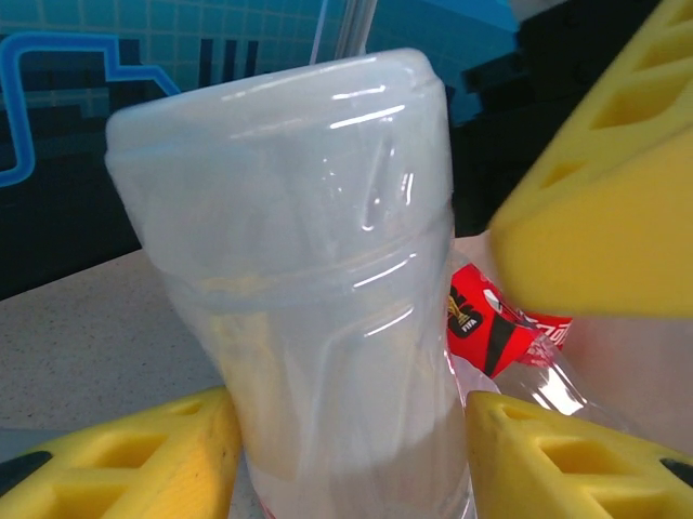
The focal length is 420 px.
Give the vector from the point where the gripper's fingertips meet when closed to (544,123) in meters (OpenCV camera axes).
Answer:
(0.061, -0.077, 0.039)

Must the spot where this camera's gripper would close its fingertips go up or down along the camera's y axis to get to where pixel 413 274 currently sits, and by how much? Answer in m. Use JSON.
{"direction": "up", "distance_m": 0.032}

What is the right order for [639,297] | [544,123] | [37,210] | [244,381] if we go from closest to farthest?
[639,297] → [244,381] → [544,123] → [37,210]

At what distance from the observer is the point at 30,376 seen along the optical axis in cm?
43.3

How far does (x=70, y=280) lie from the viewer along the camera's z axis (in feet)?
1.80

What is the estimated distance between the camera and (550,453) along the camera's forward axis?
7.0 cm

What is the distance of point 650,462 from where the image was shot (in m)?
0.06

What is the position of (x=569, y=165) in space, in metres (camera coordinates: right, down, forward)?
(0.031, -0.013, 0.059)

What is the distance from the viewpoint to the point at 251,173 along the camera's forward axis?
6.0 centimetres

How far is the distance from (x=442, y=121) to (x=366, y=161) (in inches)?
0.74

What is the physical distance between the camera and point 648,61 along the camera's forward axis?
0.07m

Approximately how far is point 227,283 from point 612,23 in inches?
4.35

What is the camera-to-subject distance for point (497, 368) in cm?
25.9

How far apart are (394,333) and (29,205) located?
0.55 metres

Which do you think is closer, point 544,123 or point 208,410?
point 208,410

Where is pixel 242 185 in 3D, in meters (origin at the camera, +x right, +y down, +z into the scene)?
(-0.015, -0.011, 0.061)

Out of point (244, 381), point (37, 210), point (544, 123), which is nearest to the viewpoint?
point (244, 381)

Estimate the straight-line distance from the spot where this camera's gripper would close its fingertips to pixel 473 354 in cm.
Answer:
19.0

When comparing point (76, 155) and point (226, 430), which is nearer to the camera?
point (226, 430)

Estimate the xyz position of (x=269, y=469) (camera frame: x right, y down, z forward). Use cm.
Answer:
(-1.6, 4.3, 8.5)

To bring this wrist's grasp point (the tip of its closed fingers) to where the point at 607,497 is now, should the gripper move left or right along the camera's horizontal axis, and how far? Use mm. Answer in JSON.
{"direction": "right", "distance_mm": 34}

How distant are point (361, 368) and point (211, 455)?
1.24 inches

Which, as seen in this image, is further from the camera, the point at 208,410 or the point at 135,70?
the point at 135,70

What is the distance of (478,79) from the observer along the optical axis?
154mm

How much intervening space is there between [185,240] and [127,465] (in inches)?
1.61

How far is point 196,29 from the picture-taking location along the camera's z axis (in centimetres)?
53.6

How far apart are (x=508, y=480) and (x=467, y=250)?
300 millimetres
